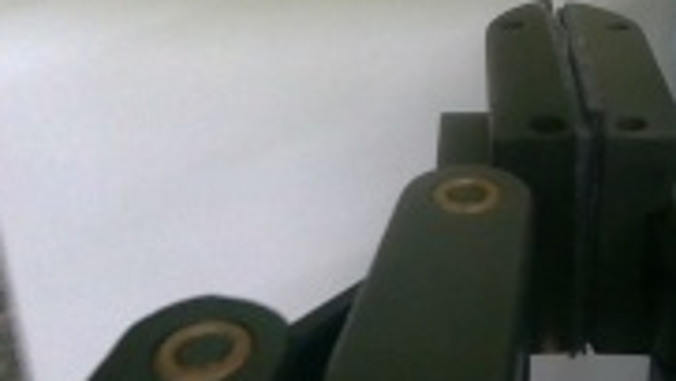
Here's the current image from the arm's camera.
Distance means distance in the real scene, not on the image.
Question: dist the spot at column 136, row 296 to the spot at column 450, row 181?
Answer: Looks like 9.7 cm.

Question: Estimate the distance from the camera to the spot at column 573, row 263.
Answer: The camera is 8.6 cm from the spot at column 573, row 263.

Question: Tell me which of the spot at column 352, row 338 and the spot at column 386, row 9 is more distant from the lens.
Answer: The spot at column 386, row 9 is further.

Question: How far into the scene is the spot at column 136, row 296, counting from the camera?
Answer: The depth is 16.4 cm.

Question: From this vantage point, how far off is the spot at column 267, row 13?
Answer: The depth is 16.6 cm.

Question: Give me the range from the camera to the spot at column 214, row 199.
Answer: That's 16.3 cm.

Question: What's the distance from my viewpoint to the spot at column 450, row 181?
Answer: 8.1 cm, roughly.

